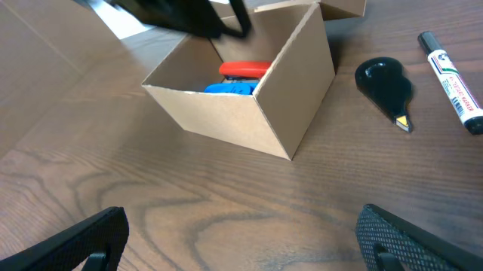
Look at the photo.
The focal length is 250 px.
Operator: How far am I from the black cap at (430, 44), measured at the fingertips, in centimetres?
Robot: 29.3 centimetres
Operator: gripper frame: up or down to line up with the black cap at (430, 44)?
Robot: up
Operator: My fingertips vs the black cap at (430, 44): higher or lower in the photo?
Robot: lower
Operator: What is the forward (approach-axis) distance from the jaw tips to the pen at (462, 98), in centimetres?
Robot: 12.9 centimetres
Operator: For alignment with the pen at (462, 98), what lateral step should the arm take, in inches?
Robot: 7.4 inches to the right
